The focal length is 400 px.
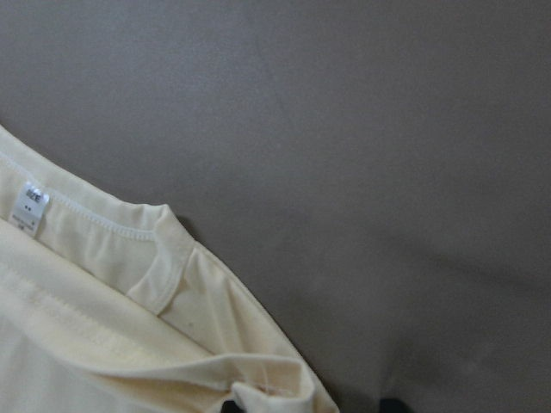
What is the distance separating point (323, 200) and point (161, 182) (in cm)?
7.7

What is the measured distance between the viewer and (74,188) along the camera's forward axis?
0.20m

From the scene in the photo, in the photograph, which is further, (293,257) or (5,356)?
(5,356)

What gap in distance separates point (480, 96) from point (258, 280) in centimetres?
11.2

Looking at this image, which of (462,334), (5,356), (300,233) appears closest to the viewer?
(462,334)

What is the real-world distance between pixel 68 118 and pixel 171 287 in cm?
10.8

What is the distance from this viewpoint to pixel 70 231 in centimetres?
19.5

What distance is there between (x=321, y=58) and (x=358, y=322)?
0.11m

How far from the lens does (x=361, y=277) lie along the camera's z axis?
0.15 metres

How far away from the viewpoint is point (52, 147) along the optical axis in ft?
0.68

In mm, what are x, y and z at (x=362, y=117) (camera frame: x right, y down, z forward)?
(34, -35, 160)

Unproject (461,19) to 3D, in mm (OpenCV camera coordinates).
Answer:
(71, -71, 151)

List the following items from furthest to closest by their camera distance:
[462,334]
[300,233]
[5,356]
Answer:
[5,356] → [300,233] → [462,334]

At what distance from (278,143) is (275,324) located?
7.6 centimetres

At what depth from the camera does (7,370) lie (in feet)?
0.65

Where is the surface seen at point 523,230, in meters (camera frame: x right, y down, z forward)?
(0.086, 0.009, 0.139)

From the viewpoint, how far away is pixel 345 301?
0.15 m

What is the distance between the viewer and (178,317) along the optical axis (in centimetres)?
17.2

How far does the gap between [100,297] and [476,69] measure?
0.600ft

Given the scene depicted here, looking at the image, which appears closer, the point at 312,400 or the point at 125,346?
the point at 312,400

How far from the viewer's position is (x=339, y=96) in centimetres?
16.3

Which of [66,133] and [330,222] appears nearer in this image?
[330,222]

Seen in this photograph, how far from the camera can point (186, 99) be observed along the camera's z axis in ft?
0.61
